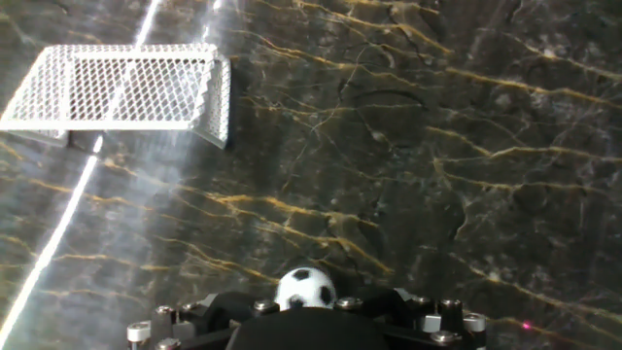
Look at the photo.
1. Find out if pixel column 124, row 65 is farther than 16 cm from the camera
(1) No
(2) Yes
(2)
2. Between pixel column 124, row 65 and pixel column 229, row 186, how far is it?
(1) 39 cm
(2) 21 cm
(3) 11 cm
(3)
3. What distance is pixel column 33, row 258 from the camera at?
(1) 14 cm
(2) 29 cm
(2)
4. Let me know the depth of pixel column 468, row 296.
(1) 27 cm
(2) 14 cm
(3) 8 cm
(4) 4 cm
(1)
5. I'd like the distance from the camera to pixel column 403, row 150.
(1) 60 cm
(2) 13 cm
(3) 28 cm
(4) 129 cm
(3)
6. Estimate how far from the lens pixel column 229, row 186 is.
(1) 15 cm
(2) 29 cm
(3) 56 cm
(2)
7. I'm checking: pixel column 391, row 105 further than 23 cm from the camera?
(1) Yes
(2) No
(1)
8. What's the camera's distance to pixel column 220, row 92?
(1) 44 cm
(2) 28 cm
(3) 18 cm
(2)
